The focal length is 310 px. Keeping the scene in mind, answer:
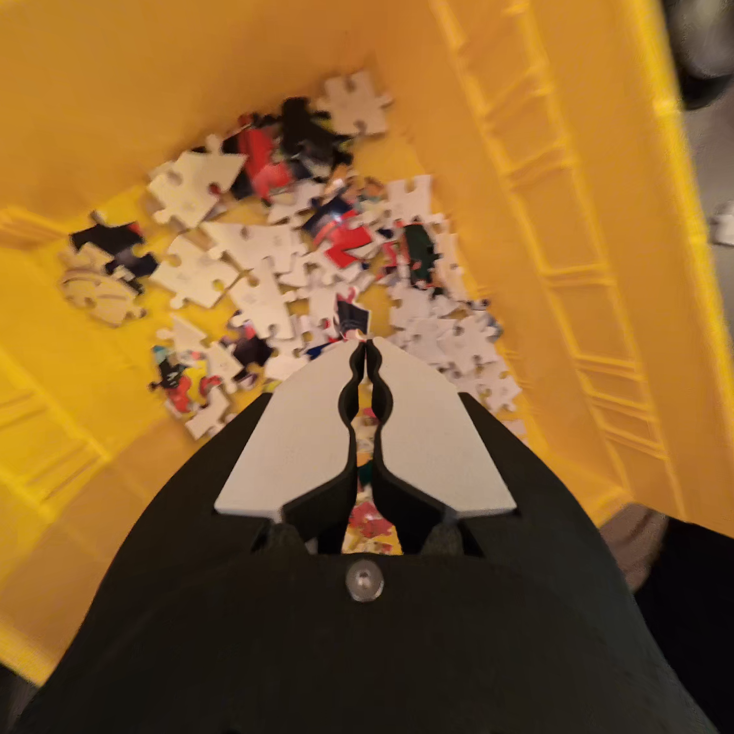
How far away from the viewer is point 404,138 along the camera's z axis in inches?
6.33

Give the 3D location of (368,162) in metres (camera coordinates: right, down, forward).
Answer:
(0.001, -0.106, 0.159)

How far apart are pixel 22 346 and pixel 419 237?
0.171 meters

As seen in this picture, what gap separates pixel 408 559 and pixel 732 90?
355 mm

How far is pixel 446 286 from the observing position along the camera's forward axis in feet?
0.539

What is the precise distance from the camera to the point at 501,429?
8.2cm

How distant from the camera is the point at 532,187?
0.123 meters

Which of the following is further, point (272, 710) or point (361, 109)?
point (361, 109)

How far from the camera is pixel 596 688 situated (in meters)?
0.039

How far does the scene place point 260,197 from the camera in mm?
147

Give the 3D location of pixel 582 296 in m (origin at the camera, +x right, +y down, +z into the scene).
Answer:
(0.093, -0.030, 0.133)

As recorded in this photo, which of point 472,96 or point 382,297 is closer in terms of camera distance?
point 472,96

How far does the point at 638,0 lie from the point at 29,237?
215mm

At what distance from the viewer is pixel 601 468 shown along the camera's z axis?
0.619 ft

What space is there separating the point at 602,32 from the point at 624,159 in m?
0.033

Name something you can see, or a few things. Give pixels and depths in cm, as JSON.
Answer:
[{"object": "yellow bin", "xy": [555, 278], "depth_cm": 13.9}]

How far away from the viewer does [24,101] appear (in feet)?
0.283

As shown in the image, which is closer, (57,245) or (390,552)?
(57,245)
